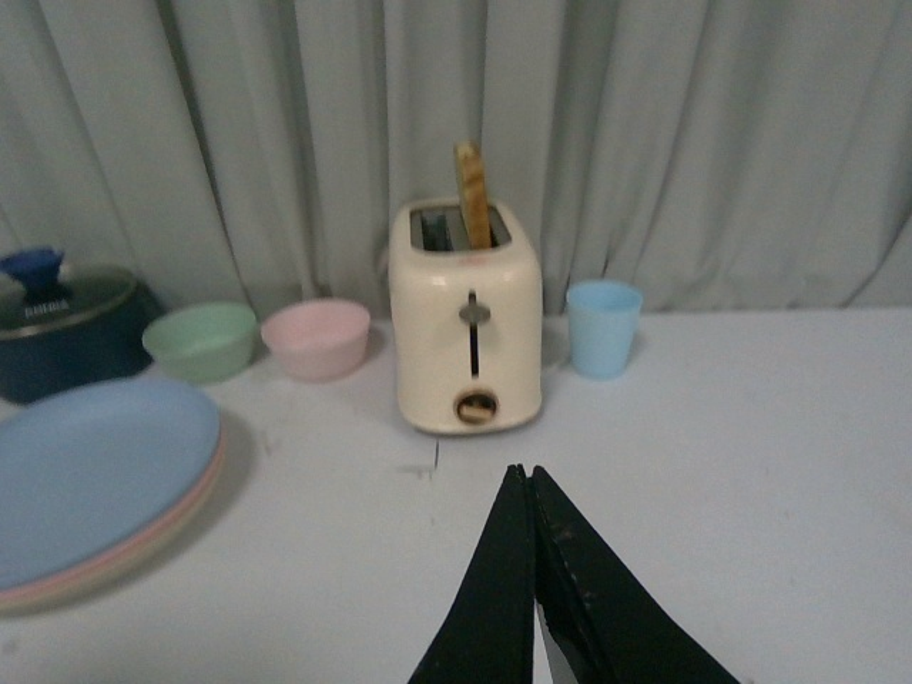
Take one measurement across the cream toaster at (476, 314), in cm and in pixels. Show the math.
True span ≈ 12.6 cm
Edge pixels: (392, 319), (542, 311)
Span in the image = √((542 − 392)² + (319 − 311)²) = 150 px
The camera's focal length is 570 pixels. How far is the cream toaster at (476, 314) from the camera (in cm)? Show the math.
Distance = focal length × true span ÷ span in the image = 570 × 12.6 ÷ 150 = 47.9 cm
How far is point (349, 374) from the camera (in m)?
0.617
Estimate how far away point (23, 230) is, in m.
0.629
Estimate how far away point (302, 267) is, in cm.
66.3
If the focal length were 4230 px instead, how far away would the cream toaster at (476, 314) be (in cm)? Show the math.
Distance = focal length × true span ÷ span in the image = 4230 × 12.6 ÷ 150 = 355.3 cm
